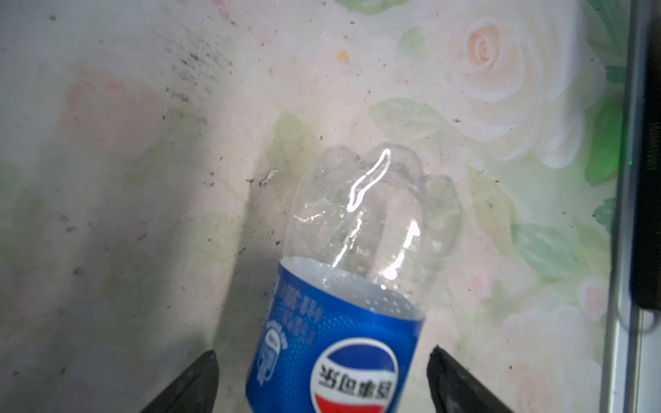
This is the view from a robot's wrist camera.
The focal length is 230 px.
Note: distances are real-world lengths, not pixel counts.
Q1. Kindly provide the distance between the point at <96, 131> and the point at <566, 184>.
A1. Roughly 27.0 centimeters in a straight line.

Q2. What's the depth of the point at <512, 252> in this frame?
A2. 13.8 centimeters.

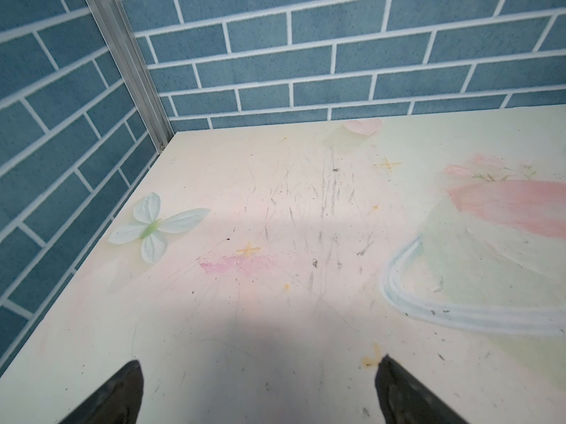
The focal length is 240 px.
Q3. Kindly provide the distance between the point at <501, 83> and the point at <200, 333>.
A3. Roughly 48.6 centimeters in a straight line.

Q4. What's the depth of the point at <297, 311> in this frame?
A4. 18.5 centimeters.

